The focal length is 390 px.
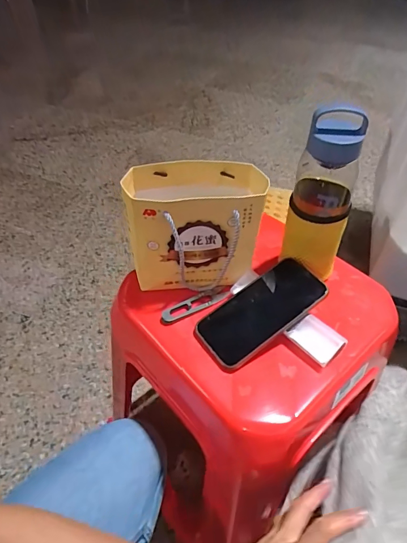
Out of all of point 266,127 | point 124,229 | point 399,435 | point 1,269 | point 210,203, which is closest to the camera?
point 210,203

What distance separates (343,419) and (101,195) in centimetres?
113.0

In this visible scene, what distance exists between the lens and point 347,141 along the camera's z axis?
0.41 m

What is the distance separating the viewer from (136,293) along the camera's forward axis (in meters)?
0.53

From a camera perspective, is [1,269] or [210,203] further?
[1,269]

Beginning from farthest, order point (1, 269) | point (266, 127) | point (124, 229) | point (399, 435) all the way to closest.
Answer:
point (266, 127) > point (124, 229) > point (1, 269) > point (399, 435)

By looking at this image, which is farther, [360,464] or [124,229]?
[124,229]

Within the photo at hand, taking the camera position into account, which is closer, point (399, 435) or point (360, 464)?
point (360, 464)

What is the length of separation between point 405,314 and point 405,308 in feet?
0.08

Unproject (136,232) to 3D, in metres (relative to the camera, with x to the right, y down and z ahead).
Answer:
(-0.078, -0.046, 0.454)

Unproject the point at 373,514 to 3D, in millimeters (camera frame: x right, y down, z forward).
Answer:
(159, 228, 366)

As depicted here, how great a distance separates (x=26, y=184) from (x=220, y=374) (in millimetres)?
1222

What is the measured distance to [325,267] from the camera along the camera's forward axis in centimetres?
52.4

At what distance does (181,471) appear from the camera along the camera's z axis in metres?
0.82

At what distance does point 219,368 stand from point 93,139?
1427 millimetres

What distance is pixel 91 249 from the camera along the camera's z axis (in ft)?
4.06

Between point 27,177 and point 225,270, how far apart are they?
120.3cm

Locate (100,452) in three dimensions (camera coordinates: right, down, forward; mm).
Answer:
(-127, 222, 485)

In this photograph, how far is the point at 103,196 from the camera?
1412mm

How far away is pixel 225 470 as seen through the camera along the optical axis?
48.4 cm

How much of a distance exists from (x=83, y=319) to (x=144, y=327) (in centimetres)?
62.7

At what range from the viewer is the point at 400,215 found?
780 millimetres

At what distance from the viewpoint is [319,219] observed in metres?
0.46
